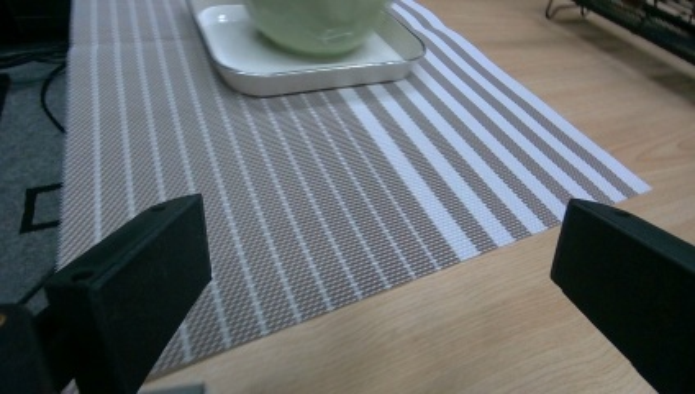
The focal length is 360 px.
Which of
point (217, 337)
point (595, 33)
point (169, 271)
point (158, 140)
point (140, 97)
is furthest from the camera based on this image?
point (595, 33)

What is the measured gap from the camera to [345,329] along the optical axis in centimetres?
13.3

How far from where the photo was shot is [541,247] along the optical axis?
173 mm

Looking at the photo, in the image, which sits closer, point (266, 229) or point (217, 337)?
point (217, 337)

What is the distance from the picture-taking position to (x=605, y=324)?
7.6cm

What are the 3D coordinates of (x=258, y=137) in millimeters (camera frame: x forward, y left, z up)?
(198, 50, 34)

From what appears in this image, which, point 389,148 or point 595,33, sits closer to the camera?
point 389,148

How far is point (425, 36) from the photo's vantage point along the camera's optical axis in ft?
1.04

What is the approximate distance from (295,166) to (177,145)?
6.3 centimetres

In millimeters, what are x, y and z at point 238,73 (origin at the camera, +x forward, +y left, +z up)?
(203, 63, 71)

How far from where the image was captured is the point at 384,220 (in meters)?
0.17

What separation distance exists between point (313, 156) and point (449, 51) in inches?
7.33

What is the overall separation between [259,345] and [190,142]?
116 mm

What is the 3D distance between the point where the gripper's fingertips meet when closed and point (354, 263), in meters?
0.04

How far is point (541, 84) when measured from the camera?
0.955ft

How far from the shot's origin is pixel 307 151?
0.640 feet

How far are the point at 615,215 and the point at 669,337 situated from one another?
1.02 inches

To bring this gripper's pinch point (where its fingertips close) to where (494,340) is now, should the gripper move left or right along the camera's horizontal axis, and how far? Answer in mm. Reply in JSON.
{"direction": "right", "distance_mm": 47}

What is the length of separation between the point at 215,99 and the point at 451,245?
16.0cm

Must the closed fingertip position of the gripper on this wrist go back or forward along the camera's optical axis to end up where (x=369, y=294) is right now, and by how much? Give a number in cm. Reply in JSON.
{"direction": "forward", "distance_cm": 3.0}

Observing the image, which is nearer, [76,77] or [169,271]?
[169,271]

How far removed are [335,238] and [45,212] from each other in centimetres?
100.1

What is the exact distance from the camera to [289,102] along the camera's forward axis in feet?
0.73

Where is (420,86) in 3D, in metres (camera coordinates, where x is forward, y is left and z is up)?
(0.260, -0.053, 0.081)

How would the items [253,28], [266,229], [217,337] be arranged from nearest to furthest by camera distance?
1. [217,337]
2. [266,229]
3. [253,28]

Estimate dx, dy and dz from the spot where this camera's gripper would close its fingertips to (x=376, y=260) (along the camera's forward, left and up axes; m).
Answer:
(0.041, -0.003, -0.020)

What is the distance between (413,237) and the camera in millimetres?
166
